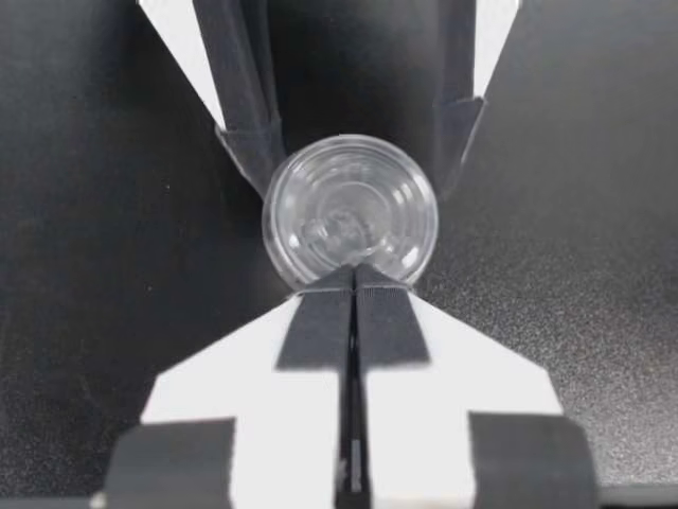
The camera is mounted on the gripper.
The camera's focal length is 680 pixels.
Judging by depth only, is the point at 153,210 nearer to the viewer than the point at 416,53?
Yes

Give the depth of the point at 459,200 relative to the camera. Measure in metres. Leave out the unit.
0.210

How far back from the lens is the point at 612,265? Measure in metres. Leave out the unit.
0.216

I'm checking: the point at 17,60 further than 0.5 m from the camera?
No

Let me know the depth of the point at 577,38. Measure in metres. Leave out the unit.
0.235

